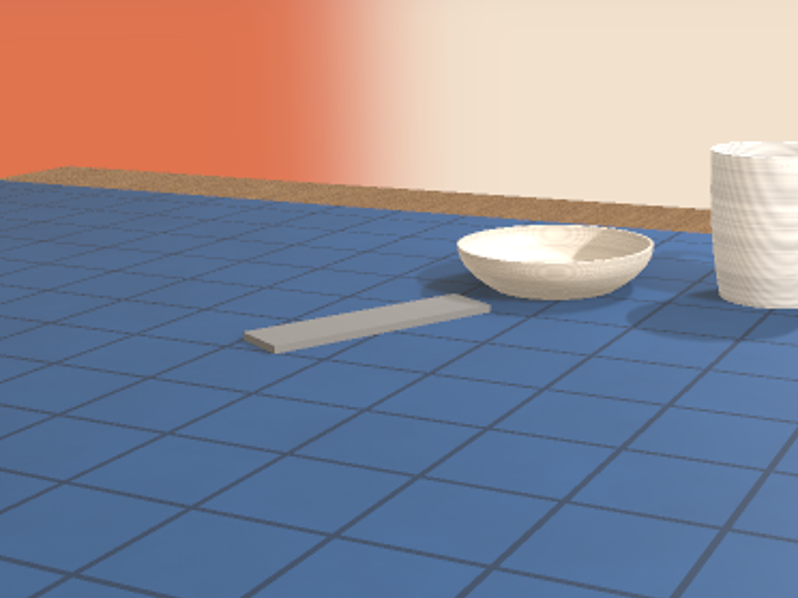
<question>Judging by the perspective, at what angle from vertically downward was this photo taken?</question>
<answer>Approx. 76 deg.</answer>
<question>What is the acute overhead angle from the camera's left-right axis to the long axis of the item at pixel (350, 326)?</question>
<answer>Approx. 33 deg.</answer>
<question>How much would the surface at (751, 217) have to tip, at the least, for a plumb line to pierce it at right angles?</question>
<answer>Approx. 87 deg.</answer>
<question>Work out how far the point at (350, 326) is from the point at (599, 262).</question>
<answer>Approx. 142 millimeters.</answer>
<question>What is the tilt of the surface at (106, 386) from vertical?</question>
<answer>Approx. 90 deg.</answer>
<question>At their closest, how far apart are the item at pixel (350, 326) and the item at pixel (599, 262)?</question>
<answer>Approx. 18 millimeters.</answer>
